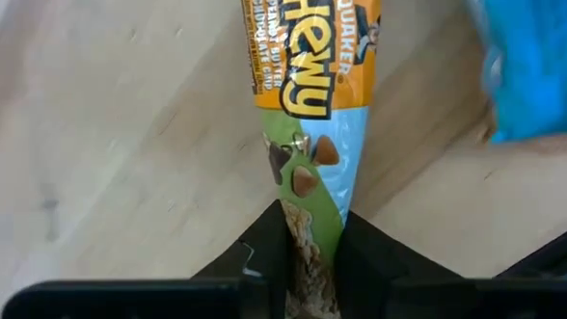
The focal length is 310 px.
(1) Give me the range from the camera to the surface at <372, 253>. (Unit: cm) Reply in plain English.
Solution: The range from the camera to the surface at <372, 253> is 6.8 cm.
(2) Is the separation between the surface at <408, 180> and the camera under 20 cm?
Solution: Yes
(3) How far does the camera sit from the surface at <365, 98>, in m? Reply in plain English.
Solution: The range from the camera to the surface at <365, 98> is 0.072 m.
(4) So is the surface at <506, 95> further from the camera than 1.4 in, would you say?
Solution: Yes
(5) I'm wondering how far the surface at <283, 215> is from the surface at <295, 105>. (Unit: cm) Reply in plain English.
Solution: The straight-line distance between the surface at <295, 105> and the surface at <283, 215> is 3.5 cm.
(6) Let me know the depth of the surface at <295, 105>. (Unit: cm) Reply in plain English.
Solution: Measured from the camera, the surface at <295, 105> is 7.0 cm away.
